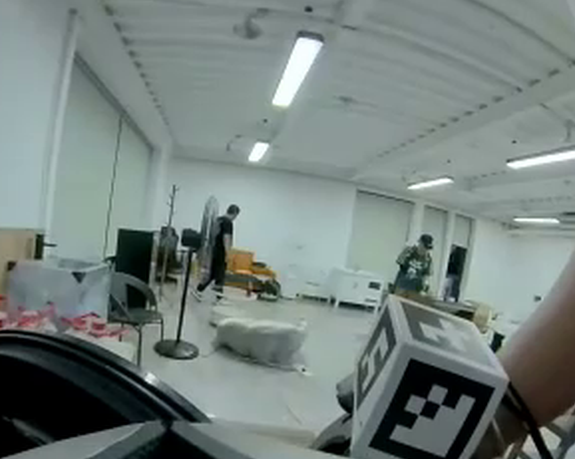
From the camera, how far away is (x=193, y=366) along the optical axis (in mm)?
2345

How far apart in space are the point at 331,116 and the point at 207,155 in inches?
105.17

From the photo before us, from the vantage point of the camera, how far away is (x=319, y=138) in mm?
5126

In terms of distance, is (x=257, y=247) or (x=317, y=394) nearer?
(x=317, y=394)

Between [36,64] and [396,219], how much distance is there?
6745mm

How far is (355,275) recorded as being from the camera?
251.31 inches

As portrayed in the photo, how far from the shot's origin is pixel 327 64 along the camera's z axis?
10.126ft

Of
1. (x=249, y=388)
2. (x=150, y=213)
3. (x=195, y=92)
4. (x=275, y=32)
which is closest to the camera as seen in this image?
(x=249, y=388)

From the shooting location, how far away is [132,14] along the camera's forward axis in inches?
86.06

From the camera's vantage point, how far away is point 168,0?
208.6cm

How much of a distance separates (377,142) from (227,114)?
2326 millimetres

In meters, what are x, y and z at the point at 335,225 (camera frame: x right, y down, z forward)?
(0.961, -0.084, 6.446)

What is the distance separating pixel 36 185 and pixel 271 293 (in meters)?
4.660

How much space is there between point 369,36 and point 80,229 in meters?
3.340

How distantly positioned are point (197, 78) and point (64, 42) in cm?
186.5

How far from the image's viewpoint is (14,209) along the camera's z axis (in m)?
1.322

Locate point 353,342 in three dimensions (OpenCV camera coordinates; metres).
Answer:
(0.937, 1.467, 4.050)

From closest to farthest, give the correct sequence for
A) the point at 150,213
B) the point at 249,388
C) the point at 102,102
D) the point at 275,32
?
1. the point at 249,388
2. the point at 275,32
3. the point at 102,102
4. the point at 150,213

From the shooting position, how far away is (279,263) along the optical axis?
20.124ft

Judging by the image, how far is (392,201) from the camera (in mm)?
6862

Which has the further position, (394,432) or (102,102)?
(102,102)

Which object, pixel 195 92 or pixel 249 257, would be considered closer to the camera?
pixel 195 92

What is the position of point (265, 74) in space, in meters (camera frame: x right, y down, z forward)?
(-0.150, -1.735, 3.339)
